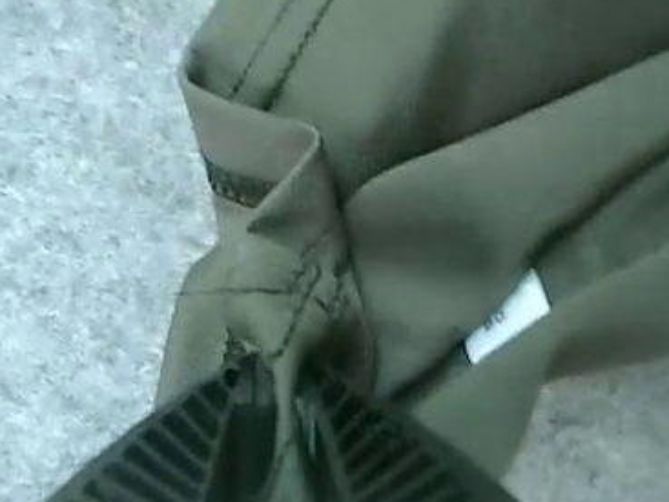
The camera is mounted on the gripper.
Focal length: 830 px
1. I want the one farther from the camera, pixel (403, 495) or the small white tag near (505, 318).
The small white tag near (505, 318).
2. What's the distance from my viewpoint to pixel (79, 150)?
0.148m.
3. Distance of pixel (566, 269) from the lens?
0.141m.
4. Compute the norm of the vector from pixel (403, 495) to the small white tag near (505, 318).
0.052m.
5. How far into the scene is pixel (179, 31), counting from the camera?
0.141m.
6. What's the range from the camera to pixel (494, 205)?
0.136m.
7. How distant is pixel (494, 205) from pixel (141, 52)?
0.065m.
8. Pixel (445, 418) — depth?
0.140m.
